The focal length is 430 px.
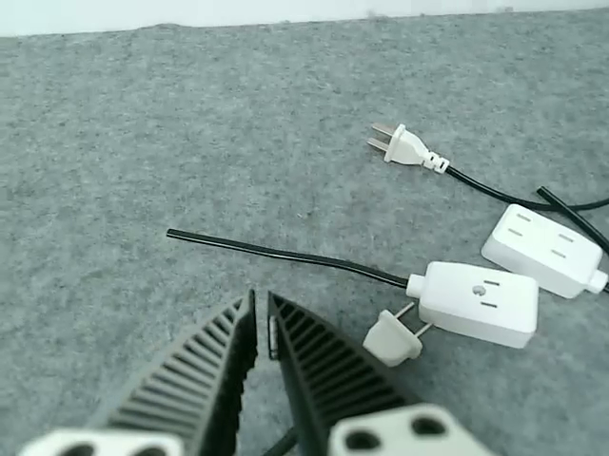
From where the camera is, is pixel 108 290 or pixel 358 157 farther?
pixel 358 157

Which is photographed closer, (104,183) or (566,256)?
(566,256)

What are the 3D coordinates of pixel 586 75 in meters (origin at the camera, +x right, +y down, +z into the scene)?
(0.221, -0.120, 0.335)

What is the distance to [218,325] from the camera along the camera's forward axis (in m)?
0.107

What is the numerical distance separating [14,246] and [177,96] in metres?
0.152

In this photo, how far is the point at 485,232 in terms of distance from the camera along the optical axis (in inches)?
9.68

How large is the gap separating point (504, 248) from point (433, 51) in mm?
209

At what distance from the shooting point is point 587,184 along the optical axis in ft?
0.875

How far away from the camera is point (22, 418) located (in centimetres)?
18.9

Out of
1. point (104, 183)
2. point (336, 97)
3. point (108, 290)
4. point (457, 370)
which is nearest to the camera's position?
point (457, 370)

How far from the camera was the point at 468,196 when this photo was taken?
10.34 inches

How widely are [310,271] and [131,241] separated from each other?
0.104 m

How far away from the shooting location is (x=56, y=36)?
37.7 cm

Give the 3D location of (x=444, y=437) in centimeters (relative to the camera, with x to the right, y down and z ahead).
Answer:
(2.3, 3.4, 7.0)

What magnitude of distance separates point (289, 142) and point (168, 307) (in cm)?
13.7

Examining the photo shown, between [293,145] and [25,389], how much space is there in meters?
0.201

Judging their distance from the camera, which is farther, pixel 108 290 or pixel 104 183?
pixel 104 183

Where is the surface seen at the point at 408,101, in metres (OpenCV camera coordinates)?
(0.078, -0.095, 0.319)

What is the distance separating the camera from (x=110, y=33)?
0.379 metres

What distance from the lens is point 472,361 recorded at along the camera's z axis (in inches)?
7.95

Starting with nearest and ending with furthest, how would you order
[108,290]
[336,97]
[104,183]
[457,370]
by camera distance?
[457,370]
[108,290]
[104,183]
[336,97]

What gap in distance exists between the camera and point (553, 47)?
359 millimetres

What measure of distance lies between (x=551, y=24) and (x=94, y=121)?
392mm
